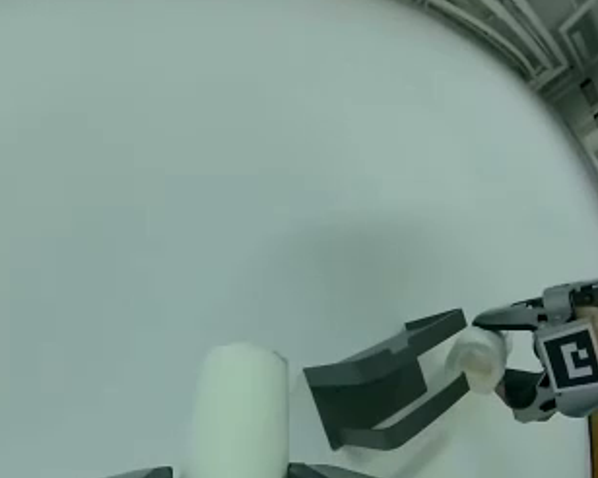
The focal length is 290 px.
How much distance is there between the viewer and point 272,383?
0.321 feet

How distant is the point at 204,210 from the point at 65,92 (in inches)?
11.17

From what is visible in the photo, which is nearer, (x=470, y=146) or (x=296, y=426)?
(x=296, y=426)

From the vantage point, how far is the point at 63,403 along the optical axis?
0.179 meters

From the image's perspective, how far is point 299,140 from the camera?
18.30 inches

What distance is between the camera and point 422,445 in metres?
0.328

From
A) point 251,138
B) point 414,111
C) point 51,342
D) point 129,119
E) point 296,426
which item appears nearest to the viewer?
point 51,342

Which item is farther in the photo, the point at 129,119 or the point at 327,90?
the point at 327,90

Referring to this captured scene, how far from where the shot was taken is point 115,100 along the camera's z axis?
36.3 cm

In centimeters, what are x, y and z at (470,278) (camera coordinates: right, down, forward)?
(31.4, 5.7, 52.0)

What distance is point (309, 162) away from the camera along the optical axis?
0.450m

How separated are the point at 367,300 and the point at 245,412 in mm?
315

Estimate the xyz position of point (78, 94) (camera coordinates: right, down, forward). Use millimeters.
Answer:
(-290, -227, 344)

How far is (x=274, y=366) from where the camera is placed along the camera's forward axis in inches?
4.04

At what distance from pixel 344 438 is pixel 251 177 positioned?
335 mm

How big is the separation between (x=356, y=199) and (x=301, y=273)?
0.164 m

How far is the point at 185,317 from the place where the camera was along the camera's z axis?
0.885ft
